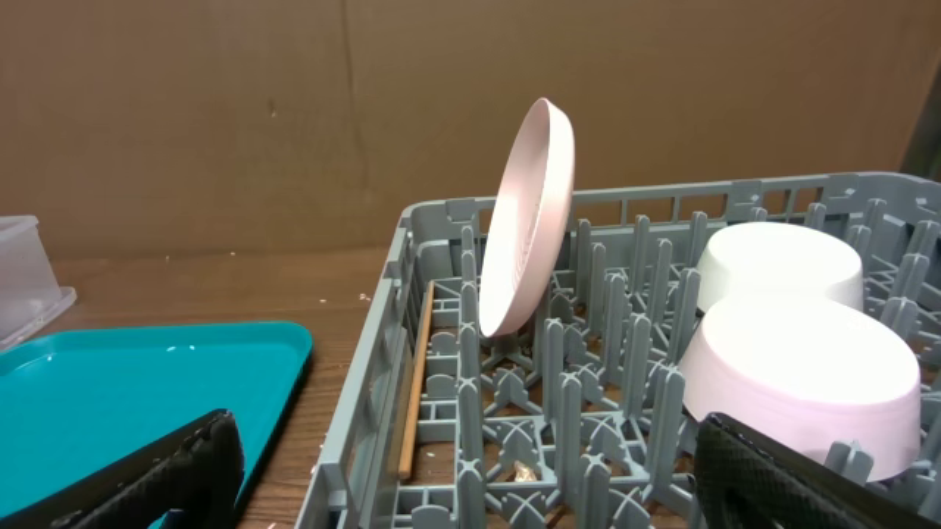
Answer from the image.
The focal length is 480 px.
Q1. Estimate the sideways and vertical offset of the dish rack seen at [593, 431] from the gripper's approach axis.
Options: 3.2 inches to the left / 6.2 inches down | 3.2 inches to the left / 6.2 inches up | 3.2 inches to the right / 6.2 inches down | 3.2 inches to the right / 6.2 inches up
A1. 3.2 inches to the right / 6.2 inches down

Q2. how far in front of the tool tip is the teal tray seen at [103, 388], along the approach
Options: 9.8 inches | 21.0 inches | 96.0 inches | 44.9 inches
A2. 9.8 inches

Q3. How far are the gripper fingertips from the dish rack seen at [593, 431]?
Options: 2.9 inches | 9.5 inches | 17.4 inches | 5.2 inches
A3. 9.5 inches

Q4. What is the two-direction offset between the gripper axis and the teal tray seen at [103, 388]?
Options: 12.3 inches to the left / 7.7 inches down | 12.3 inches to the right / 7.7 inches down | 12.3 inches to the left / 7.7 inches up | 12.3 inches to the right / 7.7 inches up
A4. 12.3 inches to the left / 7.7 inches down

